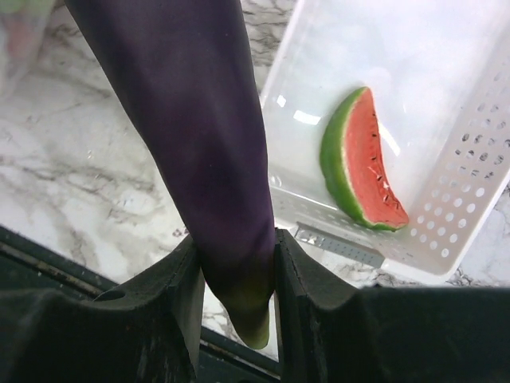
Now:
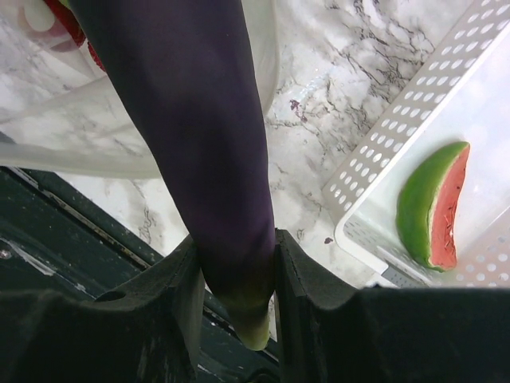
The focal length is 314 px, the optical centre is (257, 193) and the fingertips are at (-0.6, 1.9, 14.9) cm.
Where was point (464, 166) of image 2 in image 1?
[373, 111]
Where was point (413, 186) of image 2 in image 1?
[325, 144]
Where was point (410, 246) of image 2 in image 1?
[344, 208]
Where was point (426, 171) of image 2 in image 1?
[334, 125]
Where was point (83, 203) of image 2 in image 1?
[17, 239]
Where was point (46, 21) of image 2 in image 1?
out of view
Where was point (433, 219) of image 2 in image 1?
[349, 171]
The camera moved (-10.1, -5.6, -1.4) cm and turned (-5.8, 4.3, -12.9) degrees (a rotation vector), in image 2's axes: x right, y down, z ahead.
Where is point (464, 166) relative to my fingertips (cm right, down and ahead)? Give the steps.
Same point in image 1: (373, 111)
Lens distortion: small
Without the rotation = (373, 111) rotated by (5.8, -4.3, 12.9) degrees = (369, 105)
Shift in x = 369 - 464 = -95 px
Pixels from centre = 369 - 257 = 112 px
Depth = (focal length × move right - pixels from centre × move ahead) / shift = (314 × (-10.1) - 112 × (-1.4)) / (-95) = (-3171.4 - (-156.8)) / (-95) = -3014.6 / (-95) = 31.7 cm
Right of the camera ≈ 21.3 cm
Down from the camera ≈ -2.8 cm
Offset = (right, down, depth) - fingertips = (21.3, -2.8, 31.7) - (-0.6, 1.9, 14.9) = (21.9, -4.7, 16.8) cm
Between the fingers? no
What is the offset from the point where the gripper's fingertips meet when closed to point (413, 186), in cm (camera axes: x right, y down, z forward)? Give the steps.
Same point in image 1: (325, 144)
Lens distortion: small
Without the rotation = (325, 144) rotated by (5.8, -4.3, 12.9) degrees = (315, 126)
Shift in x = 315 - 413 = -98 px
Pixels from centre = 315 - 257 = 58 px
Depth = (focal length × move right - pixels from centre × move ahead) / shift = (314 × (-10.1) - 58 × (-1.4)) / (-98) = (-3171.4 - (-81.2)) / (-98) = -3090.2 / (-98) = 31.5 cm
Right of the camera ≈ 15.8 cm
Down from the camera ≈ -0.8 cm
Offset = (right, down, depth) - fingertips = (15.8, -0.8, 31.5) - (-0.6, 1.9, 14.9) = (16.4, -2.7, 16.6) cm
Between the fingers? no
